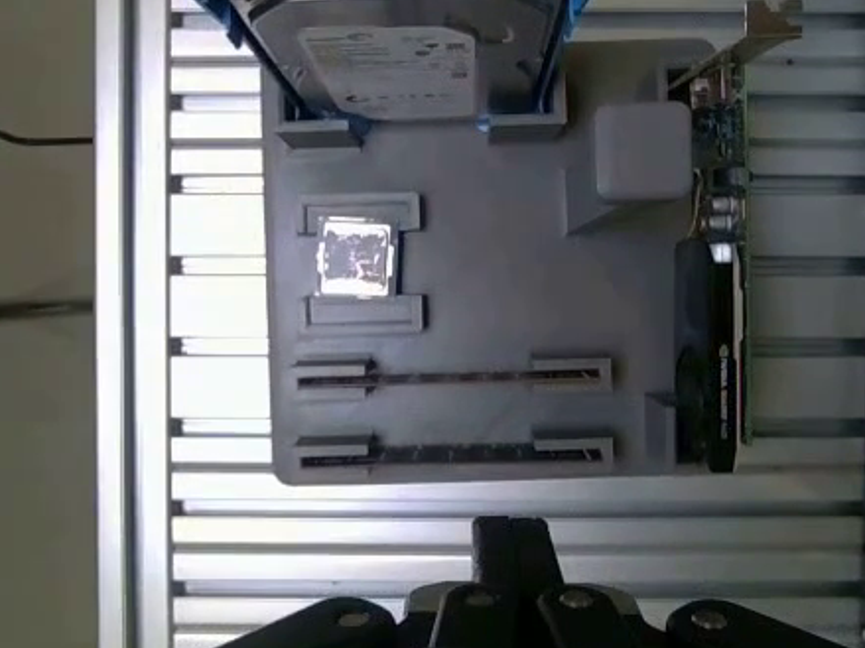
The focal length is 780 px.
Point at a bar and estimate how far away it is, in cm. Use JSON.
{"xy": [454, 375], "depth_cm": 36.6}
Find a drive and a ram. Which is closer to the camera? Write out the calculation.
Drive: pixel (397, 48), depth ≈ 26.5 cm
Ram: pixel (454, 450), depth ≈ 36.8 cm
Depths: 26.5 < 36.8
Closer to the camera: drive
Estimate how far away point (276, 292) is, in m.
0.367
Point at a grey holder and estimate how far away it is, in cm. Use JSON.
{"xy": [613, 296], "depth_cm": 36.5}
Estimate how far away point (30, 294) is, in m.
1.170
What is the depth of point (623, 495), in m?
0.376
